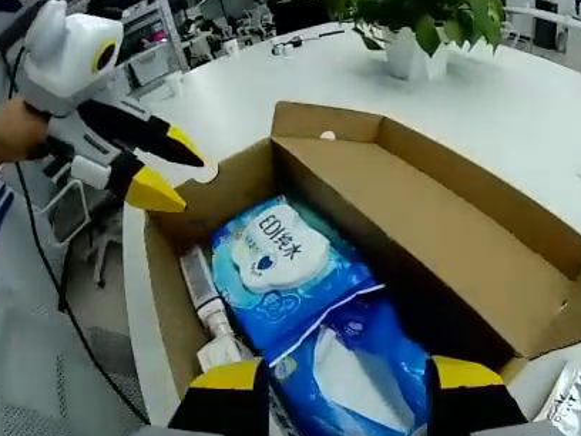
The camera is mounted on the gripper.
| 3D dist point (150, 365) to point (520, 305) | 31.8 centimetres. |
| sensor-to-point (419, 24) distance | 40.1 centimetres. |
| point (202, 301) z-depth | 25.1 centimetres. |
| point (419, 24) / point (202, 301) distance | 51.7 centimetres. |
